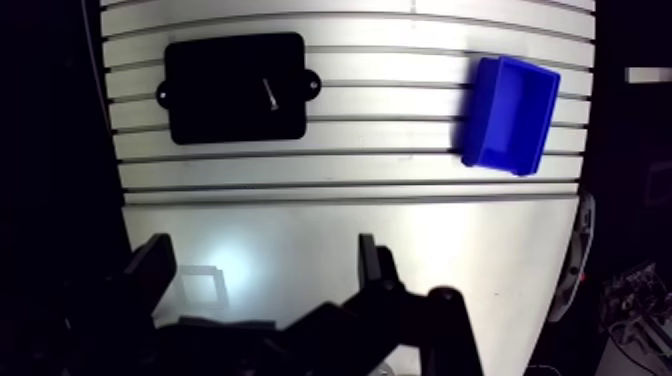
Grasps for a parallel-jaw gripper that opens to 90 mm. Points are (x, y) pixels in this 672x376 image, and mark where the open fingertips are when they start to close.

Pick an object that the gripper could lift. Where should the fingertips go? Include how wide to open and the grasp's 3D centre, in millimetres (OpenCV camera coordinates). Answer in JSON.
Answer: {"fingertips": [[463, 118], [494, 128]], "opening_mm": 51, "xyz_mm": [207, -105, 503]}

